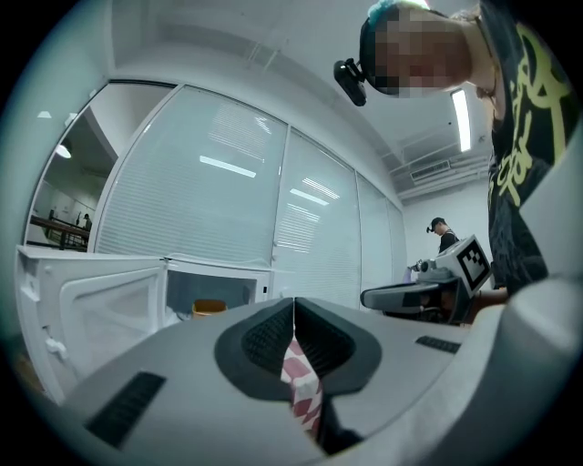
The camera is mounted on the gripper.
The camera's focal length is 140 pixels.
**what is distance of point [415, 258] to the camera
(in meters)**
Somewhere near 2.21 m.

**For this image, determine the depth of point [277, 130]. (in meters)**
1.08 m from the camera.

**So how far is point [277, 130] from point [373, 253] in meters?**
Estimated: 1.75 m.

